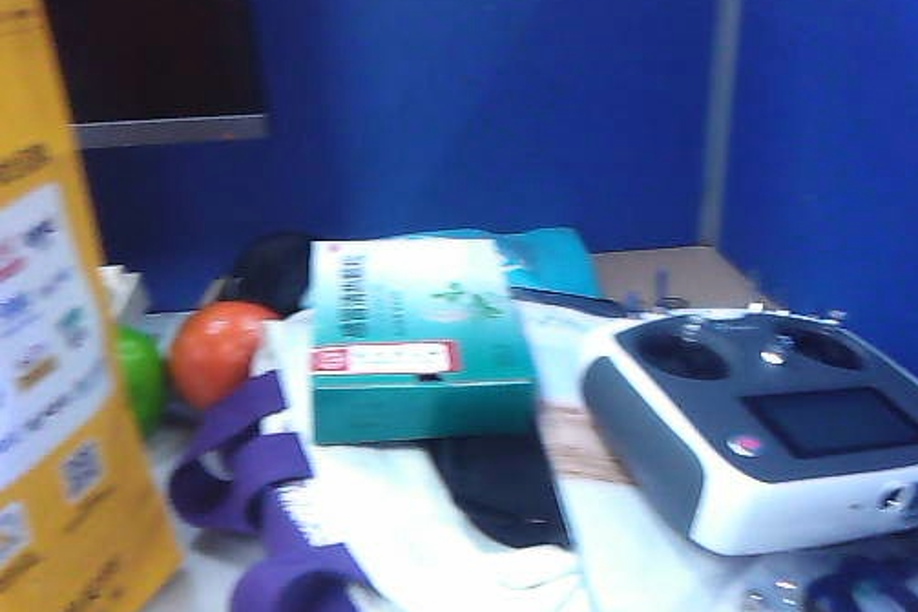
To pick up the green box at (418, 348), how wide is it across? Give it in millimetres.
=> 103 mm
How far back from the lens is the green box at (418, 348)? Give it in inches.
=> 15.9 in
